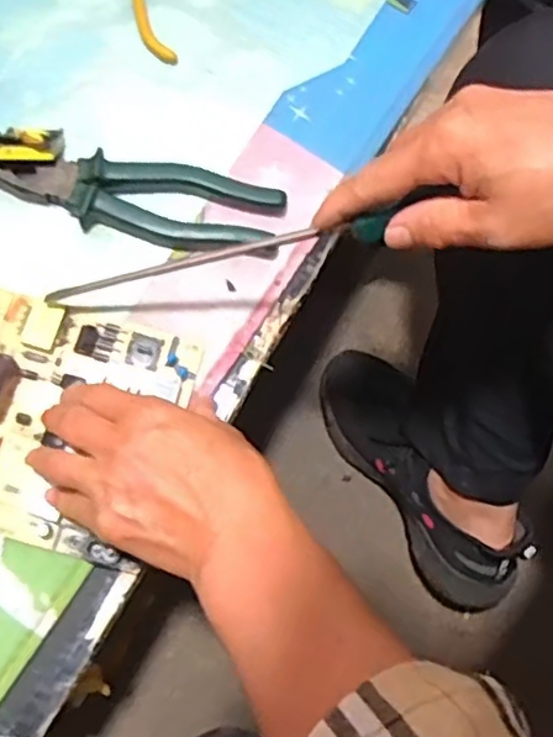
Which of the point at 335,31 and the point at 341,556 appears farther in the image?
the point at 341,556

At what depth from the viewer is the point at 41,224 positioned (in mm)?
478

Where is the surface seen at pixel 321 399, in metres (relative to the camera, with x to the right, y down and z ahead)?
(0.045, 0.030, 0.749)

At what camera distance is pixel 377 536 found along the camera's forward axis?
740mm

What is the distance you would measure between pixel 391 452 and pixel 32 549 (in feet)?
1.13

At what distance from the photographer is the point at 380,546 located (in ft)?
2.42

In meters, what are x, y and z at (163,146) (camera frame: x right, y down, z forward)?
(-0.078, -0.154, 0.492)

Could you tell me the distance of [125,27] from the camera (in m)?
0.50

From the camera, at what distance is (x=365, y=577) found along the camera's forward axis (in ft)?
2.42

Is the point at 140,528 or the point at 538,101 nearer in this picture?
the point at 538,101

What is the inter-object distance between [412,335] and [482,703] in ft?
1.70

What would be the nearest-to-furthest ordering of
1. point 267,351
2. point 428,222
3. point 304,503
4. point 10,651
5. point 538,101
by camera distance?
point 538,101 → point 428,222 → point 10,651 → point 267,351 → point 304,503

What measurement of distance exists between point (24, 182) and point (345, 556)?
477mm

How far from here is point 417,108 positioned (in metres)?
0.53

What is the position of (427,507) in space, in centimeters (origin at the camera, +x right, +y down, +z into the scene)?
(13.0, 11.9, 65.1)

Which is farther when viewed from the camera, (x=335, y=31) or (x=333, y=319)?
(x=333, y=319)

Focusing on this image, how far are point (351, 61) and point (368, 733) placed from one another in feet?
1.40

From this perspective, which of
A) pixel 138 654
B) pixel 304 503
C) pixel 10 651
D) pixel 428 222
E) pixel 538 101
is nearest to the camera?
pixel 538 101

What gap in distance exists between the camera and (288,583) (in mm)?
320

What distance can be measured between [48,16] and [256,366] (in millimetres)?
296

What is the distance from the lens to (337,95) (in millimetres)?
510

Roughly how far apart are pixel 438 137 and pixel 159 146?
24.0 centimetres

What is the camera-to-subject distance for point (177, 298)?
0.47 metres
